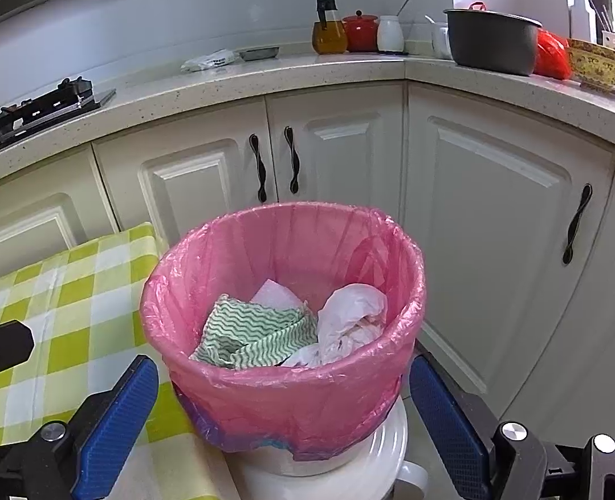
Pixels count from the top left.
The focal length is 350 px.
Input: Guess how far the green wavy cloth at pixel (253, 333) is from the lens.
[A] 8.2 centimeters
[B] 16.4 centimeters
[C] 65.4 centimeters
[D] 32.7 centimeters
Output: [D] 32.7 centimeters
Input: what depth is the speckled counter at pixel (339, 68) at
[A] 54.9 centimeters
[B] 33.0 centimeters
Output: [A] 54.9 centimeters
Input: Measure the straight-line distance from the pink liner at pixel (225, 380) to the stove at pixel (54, 107).
[A] 70.1 centimeters
[B] 17.0 centimeters
[C] 27.3 centimeters
[D] 43.7 centimeters
Output: [A] 70.1 centimeters
Input: whats closer to the camera the white stool at pixel (339, 495) or the stove at pixel (54, 107)
[A] the stove
[B] the white stool
Output: [B] the white stool
Input: Say the depth of the pink liner at pixel (225, 380).
[A] 19.5 centimeters
[B] 11.0 centimeters
[C] 34.6 centimeters
Output: [A] 19.5 centimeters
Input: depth of the crumpled white bag at pixel (348, 321)
[A] 30.6 centimeters
[B] 57.3 centimeters
Output: [A] 30.6 centimeters
